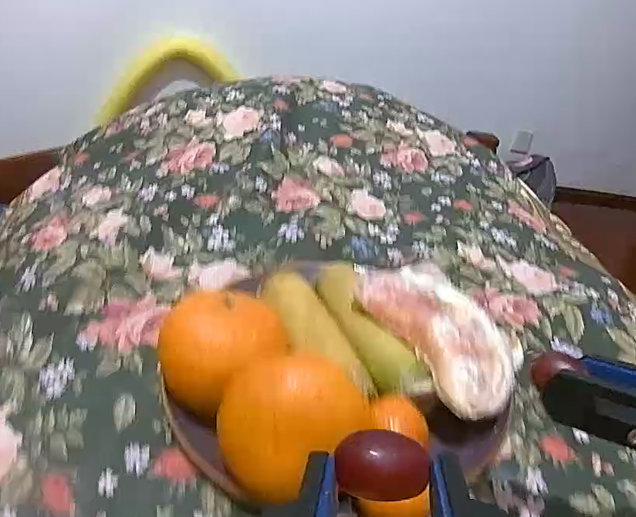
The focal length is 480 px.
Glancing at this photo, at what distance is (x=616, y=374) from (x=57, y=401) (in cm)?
25.9

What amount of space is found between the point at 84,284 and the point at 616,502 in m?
0.350

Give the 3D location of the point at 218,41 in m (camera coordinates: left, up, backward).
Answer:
(0.306, 0.643, -1.275)

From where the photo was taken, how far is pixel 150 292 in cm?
32.2

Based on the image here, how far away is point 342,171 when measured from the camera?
1.648 ft

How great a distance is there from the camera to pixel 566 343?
30.7cm

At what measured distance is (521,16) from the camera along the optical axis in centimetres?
138.2

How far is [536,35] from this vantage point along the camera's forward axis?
4.704 ft

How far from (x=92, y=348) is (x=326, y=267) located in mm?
155

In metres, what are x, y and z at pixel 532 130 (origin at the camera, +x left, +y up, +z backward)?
(-0.810, 0.533, -1.685)

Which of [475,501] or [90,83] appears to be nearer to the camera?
[475,501]

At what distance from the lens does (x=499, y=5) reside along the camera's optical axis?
4.428 ft

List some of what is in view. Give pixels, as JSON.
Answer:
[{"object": "plate", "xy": [467, 447]}]

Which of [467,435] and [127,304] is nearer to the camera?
[467,435]

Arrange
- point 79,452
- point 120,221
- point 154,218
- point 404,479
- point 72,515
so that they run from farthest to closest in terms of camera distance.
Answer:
point 120,221 → point 154,218 → point 79,452 → point 72,515 → point 404,479

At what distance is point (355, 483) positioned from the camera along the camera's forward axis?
108 millimetres

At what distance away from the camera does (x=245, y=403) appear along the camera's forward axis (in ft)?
0.565

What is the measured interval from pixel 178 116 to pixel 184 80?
85.2cm
